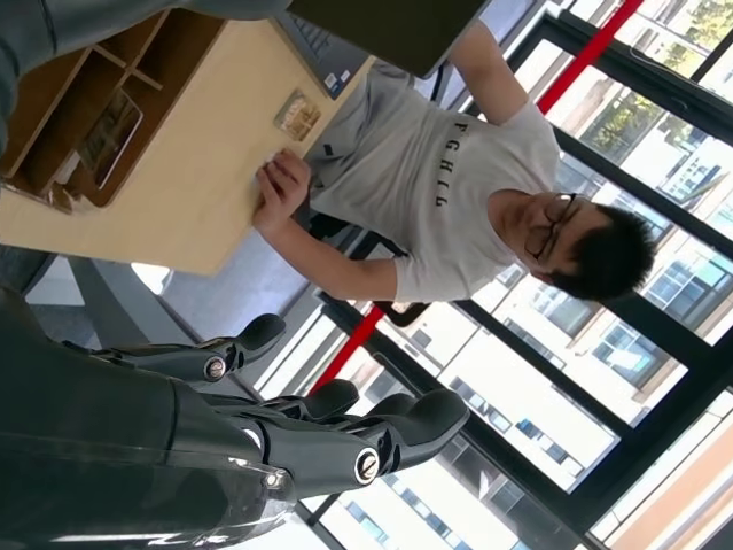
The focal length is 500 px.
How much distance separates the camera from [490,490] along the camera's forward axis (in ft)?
12.055

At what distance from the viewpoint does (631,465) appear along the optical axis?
129.29 inches

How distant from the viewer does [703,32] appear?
132.05 inches

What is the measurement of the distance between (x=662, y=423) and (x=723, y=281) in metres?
0.985

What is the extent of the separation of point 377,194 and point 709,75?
11.055 feet

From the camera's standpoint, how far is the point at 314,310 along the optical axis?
3.902 meters

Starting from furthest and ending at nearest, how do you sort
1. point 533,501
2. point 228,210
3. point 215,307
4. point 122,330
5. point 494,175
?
point 533,501, point 215,307, point 122,330, point 494,175, point 228,210

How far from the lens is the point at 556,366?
3644 millimetres

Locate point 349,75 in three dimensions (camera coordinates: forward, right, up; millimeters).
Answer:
(730, -26, 294)

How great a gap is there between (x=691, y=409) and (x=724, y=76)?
214.1 cm

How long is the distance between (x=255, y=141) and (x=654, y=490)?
3.979 metres

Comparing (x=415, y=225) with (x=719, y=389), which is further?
(x=719, y=389)

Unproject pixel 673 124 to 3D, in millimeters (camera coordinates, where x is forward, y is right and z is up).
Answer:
(3486, 2072, 1017)

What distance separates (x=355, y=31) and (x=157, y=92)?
17.9 cm

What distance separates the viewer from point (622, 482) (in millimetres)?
3288

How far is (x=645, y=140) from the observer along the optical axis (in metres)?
3.542

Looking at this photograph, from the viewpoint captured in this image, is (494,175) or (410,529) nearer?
(494,175)

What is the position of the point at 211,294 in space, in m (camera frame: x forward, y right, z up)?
(2.636, -0.844, -0.106)

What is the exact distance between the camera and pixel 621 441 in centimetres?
333.4

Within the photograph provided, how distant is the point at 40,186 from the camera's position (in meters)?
0.309

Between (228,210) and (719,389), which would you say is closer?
(228,210)

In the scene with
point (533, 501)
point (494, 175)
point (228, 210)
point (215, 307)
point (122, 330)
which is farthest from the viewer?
point (533, 501)

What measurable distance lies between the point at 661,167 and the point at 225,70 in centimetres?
369.1
